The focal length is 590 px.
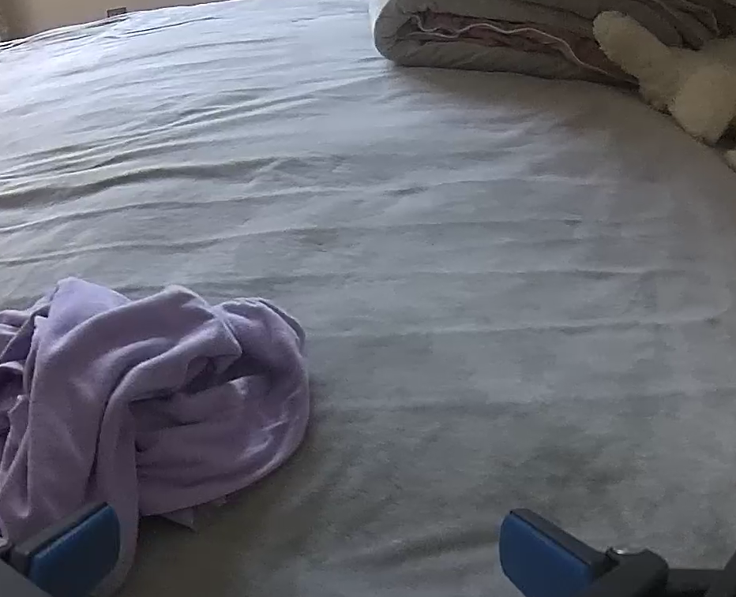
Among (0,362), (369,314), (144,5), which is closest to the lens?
(0,362)

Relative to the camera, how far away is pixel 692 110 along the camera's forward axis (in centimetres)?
55.5

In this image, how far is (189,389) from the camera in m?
0.242

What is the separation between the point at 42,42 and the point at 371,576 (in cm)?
145.8

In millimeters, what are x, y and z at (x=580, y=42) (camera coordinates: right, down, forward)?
(290, -350, 704)

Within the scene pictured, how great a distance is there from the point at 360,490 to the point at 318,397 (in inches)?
2.27

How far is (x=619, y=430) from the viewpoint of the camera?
0.266 m

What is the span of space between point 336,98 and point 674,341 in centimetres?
45.7

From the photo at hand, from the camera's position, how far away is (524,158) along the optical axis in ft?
1.665

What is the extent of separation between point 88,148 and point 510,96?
47.3cm

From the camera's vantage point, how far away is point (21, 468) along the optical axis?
0.188 meters

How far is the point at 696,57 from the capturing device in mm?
588

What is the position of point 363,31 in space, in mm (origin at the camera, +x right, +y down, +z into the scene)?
(1, -463, 942)

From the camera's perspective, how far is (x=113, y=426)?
0.201 metres

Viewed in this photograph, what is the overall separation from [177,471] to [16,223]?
337 mm

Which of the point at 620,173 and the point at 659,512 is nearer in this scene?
the point at 659,512

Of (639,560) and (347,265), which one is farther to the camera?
(347,265)

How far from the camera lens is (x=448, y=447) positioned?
258mm

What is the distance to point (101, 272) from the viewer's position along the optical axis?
1.235 ft

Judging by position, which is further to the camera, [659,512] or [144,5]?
[144,5]

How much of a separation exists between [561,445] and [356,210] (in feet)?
0.788

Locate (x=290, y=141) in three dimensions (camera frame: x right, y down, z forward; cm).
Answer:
(-7.1, -14.9, 54.0)

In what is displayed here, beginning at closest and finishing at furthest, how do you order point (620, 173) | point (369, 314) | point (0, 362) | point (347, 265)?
point (0, 362) < point (369, 314) < point (347, 265) < point (620, 173)
